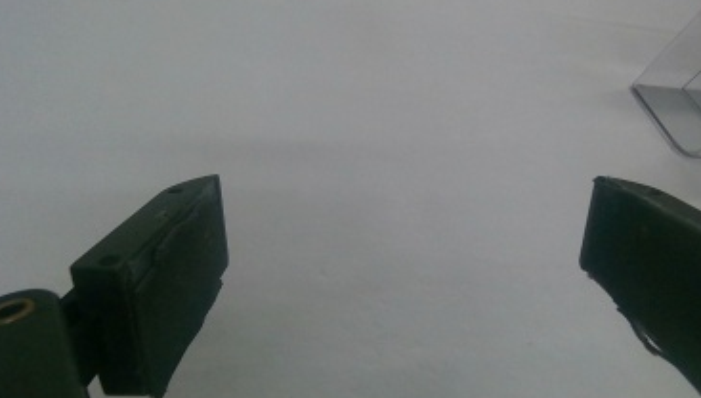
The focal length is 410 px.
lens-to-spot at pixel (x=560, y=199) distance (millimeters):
176
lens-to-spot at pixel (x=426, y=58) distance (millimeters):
217
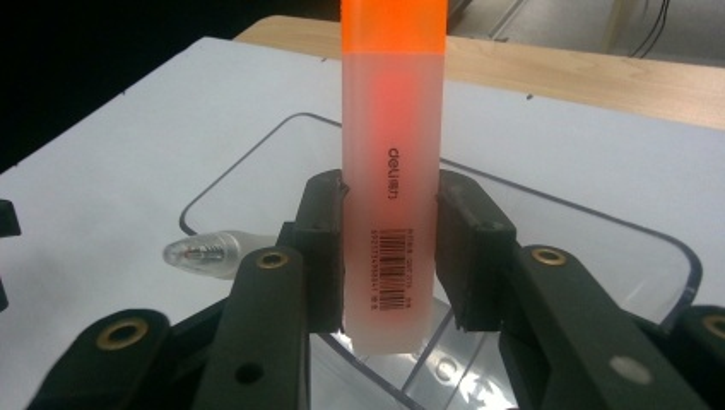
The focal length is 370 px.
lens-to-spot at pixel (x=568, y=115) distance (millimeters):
254
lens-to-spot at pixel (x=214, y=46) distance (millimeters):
438
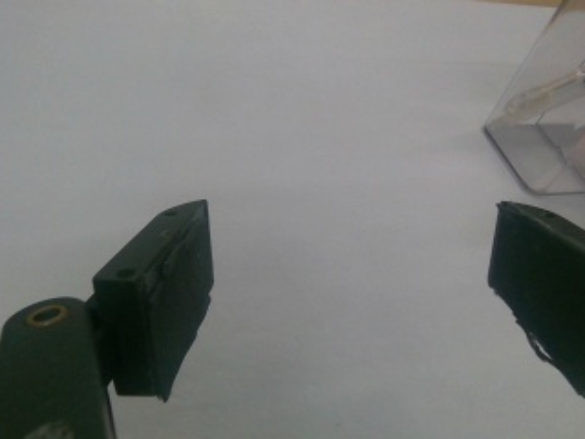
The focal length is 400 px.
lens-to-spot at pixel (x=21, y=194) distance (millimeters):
159
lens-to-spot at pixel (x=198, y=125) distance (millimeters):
199
